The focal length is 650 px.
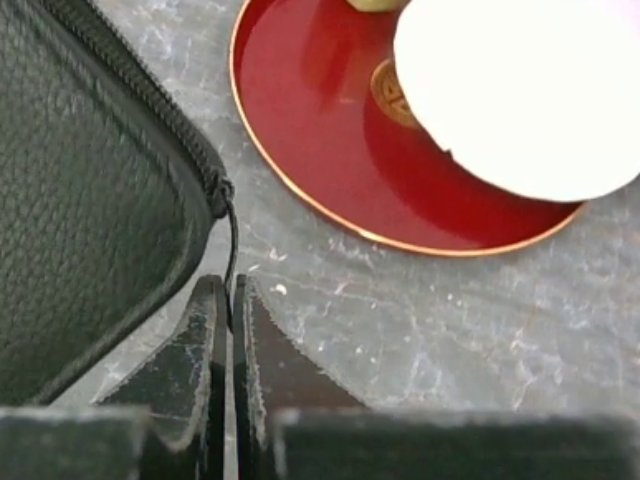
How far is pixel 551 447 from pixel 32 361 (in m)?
0.121

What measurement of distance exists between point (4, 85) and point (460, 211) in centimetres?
39.9

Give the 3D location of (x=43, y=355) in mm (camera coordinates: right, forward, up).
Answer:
(-58, 132, -24)

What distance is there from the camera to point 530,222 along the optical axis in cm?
48.3

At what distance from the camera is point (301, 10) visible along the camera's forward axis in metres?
0.536

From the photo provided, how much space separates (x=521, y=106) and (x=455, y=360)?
0.678 ft

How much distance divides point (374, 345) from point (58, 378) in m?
0.317

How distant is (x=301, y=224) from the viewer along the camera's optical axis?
0.460 meters

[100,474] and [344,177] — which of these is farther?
[344,177]

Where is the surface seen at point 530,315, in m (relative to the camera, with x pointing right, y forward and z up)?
(0.143, 0.469, -0.051)

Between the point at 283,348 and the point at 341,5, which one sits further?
the point at 341,5

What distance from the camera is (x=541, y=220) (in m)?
0.483

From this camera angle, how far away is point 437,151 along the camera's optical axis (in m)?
0.502

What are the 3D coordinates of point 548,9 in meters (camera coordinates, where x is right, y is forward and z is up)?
(0.184, 0.539, 0.188)

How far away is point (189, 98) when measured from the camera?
19.04 inches

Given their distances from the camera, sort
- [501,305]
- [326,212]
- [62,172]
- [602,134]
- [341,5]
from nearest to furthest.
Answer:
[62,172], [326,212], [501,305], [602,134], [341,5]

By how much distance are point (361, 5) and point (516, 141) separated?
6.58 inches

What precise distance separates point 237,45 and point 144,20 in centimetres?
8.6

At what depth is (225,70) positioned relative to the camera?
50.2 centimetres

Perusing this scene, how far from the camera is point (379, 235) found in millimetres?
461

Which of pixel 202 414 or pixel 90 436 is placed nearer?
pixel 90 436

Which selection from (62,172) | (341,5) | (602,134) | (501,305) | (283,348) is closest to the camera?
(283,348)

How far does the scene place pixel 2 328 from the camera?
13.0cm
